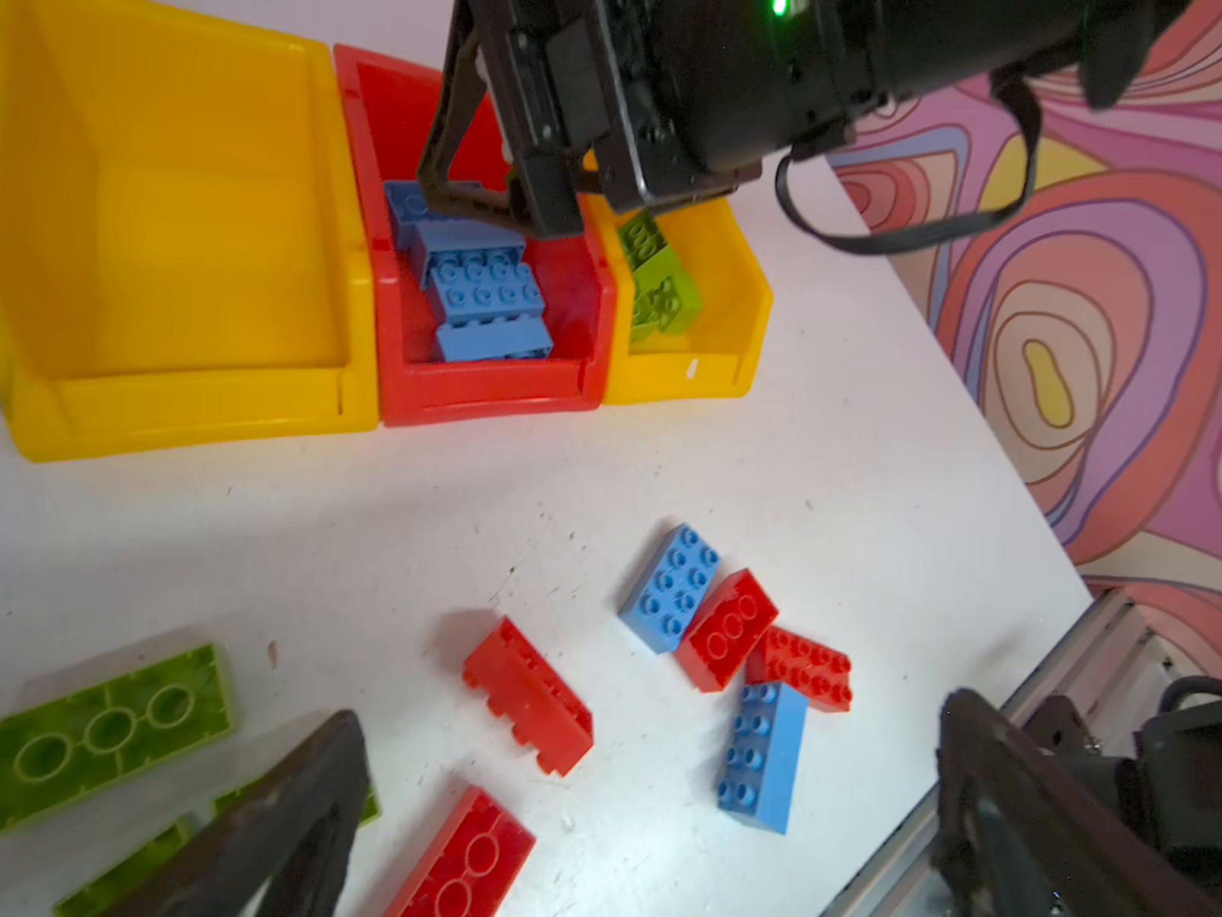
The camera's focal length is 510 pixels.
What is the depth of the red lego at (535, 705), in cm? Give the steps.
Real size: about 6.3 cm
Edge pixels: (481, 643), (581, 758)
Size in pixels = sqrt((581 - 481)^2 + (758 - 643)^2) = 152 px
Depth = focal length * real size / size in pixels = 510 * 6.3 / 152 = 21.1 cm
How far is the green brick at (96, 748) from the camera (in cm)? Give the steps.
Real size: about 3.1 cm
Edge pixels: (75, 694), (111, 784)
Size in pixels = sqrt((111 - 75)^2 + (784 - 694)^2) = 97 px
Depth = focal length * real size / size in pixels = 510 * 3.1 / 97 = 16.3 cm
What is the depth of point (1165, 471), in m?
0.504
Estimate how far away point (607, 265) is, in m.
0.281
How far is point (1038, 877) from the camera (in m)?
0.073
